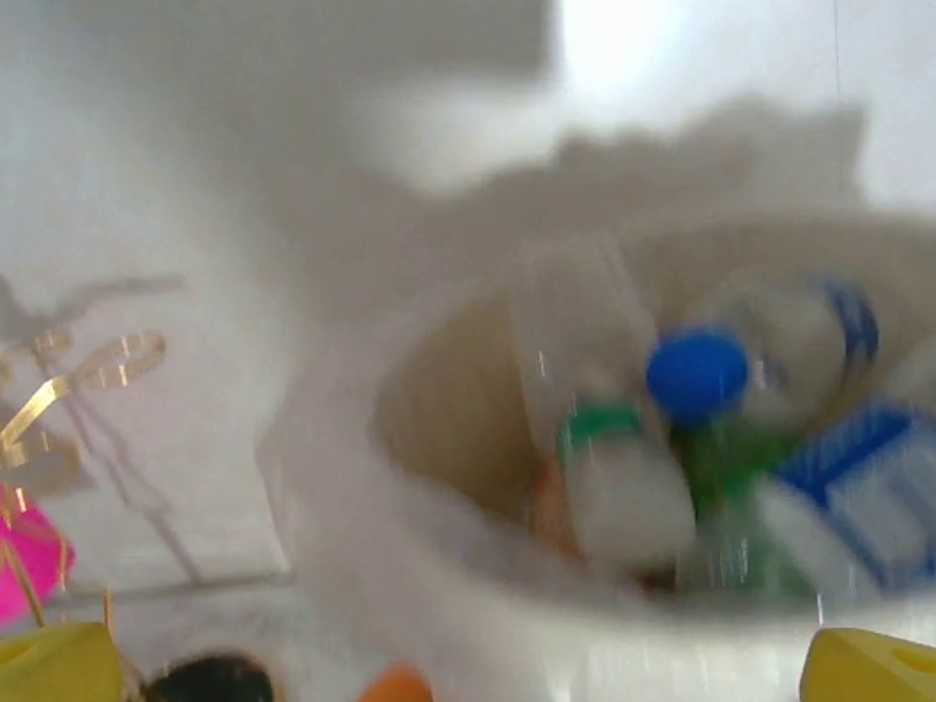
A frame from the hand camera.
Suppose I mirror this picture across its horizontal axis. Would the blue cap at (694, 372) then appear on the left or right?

Right.

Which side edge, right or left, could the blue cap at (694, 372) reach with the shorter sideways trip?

Right.

